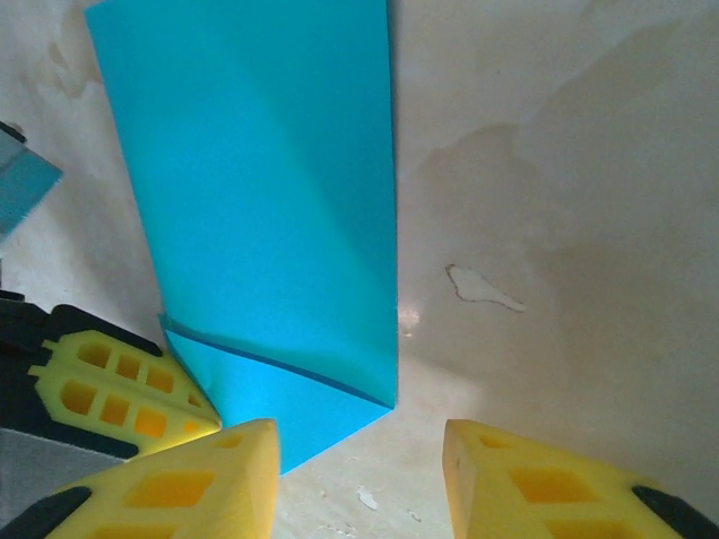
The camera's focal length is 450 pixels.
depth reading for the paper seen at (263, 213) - 12.0 cm
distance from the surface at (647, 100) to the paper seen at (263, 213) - 8.8 cm
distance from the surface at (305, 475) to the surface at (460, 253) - 9.9 cm
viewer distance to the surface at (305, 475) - 14.5 cm
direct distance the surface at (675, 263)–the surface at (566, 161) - 2.3 cm
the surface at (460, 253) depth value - 8.8 cm
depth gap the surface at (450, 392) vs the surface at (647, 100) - 3.7 cm
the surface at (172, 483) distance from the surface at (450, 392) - 5.9 cm
